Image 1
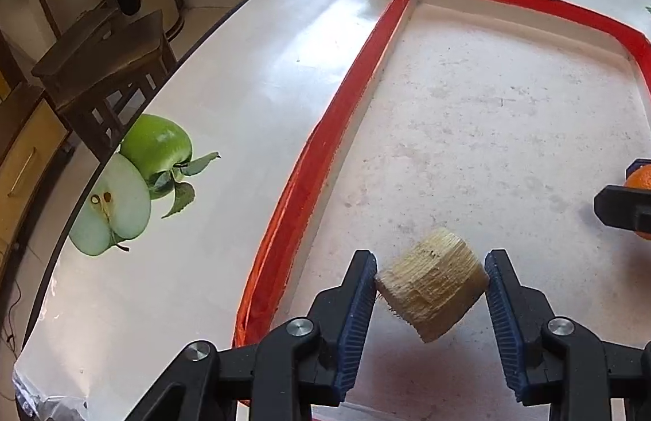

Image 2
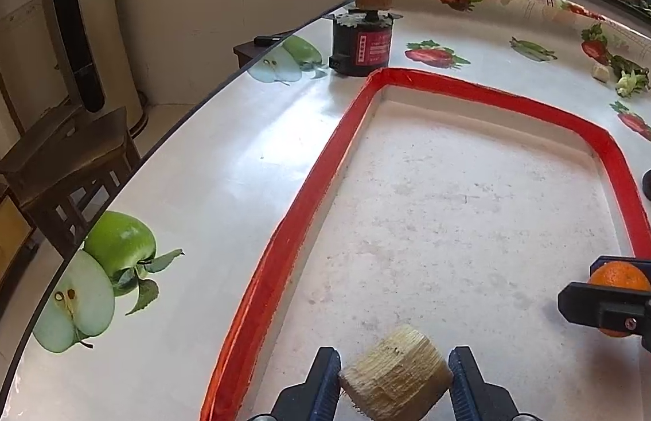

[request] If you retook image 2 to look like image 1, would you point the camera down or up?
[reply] down
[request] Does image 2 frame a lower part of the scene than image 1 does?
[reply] no
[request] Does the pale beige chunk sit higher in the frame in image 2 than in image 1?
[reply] no
